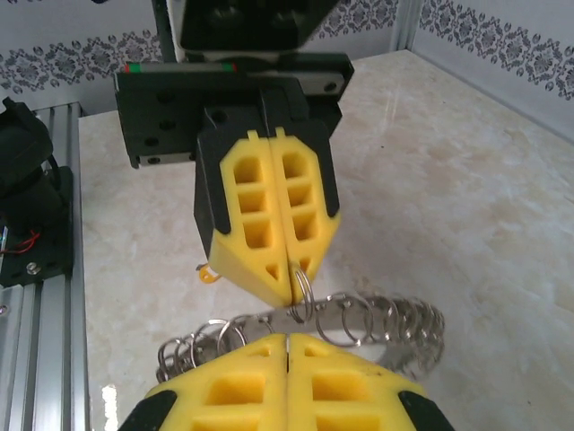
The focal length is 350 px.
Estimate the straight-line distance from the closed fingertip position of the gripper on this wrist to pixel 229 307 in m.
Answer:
0.275

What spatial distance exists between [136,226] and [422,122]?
1.554 ft

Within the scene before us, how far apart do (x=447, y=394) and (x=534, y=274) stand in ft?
0.585

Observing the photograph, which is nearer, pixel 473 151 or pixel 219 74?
pixel 219 74

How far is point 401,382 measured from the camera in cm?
6.6

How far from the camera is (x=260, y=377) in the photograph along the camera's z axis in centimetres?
7.0

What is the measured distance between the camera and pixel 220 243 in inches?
4.89

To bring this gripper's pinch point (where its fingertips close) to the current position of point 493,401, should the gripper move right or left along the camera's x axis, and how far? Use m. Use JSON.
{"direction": "right", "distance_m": 0.172}

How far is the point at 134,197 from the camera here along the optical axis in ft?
1.555

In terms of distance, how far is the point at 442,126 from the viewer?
0.582 m

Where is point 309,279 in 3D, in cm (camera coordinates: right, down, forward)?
(0.9, 2.3, 13.3)

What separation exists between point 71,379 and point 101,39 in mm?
561

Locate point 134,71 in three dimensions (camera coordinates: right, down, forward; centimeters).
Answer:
(-5.5, -5.3, 12.5)

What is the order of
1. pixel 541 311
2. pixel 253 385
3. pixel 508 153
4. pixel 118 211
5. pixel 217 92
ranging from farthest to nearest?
pixel 508 153, pixel 118 211, pixel 541 311, pixel 217 92, pixel 253 385

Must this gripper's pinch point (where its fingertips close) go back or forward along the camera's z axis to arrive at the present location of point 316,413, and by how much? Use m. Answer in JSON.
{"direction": "back", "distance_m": 0.036}

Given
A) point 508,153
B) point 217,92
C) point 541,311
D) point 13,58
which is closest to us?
point 217,92

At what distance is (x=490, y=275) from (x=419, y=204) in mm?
121

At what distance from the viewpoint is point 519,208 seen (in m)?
0.446

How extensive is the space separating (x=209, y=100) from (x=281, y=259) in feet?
0.220

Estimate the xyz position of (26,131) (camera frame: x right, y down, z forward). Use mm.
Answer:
(-267, -90, 358)

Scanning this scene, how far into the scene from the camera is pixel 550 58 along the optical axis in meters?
0.571

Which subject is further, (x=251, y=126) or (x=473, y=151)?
(x=473, y=151)

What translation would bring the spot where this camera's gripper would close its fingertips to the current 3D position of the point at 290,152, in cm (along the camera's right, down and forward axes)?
(0.0, -6.1, 4.2)

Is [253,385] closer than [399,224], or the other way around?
[253,385]

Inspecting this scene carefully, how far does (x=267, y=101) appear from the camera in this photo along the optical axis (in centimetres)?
13.7

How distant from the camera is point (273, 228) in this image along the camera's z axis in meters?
0.130

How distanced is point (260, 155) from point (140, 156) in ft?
0.215
